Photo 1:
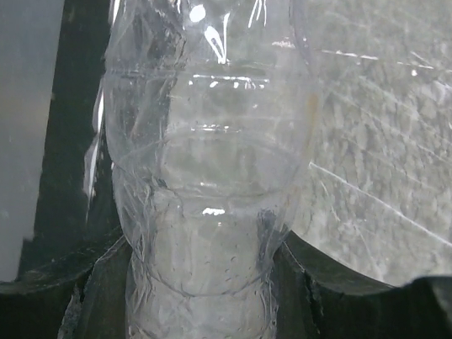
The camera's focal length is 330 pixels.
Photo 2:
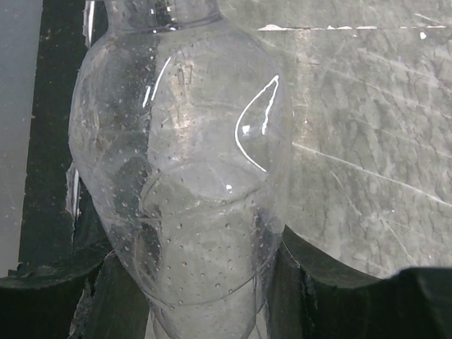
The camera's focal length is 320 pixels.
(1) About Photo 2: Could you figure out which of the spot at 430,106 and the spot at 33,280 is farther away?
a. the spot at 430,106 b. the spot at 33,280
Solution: a.
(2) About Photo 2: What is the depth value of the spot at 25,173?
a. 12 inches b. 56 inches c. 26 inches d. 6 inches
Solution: a.
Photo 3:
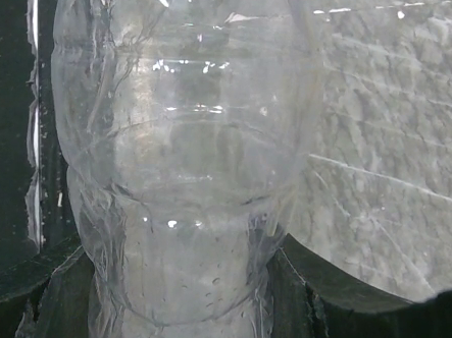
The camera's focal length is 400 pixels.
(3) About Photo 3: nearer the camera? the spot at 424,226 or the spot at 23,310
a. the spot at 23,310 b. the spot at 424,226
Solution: a.
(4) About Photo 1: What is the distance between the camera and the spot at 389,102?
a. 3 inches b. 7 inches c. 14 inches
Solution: c.
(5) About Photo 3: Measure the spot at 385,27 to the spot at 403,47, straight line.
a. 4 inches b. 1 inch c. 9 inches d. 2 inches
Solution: b.
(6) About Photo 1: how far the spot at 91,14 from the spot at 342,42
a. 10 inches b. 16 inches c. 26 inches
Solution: a.
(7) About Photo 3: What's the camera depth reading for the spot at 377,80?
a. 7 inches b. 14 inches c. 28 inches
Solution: b.
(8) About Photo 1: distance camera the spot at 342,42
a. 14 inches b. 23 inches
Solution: a.
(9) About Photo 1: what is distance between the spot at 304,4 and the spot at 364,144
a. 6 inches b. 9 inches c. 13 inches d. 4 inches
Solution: a.
